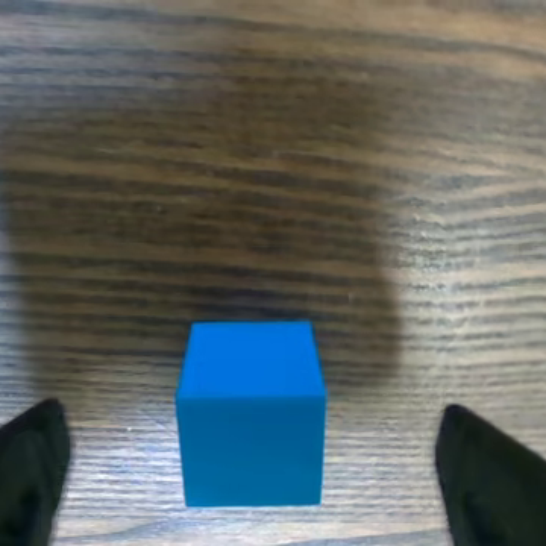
Q: What is the full left/right, up/down, forward/back move of the jaws toward the blue cube, in m? Leave out the unit. Positive means left and up and forward.
A: +0.000, +0.017, -0.007
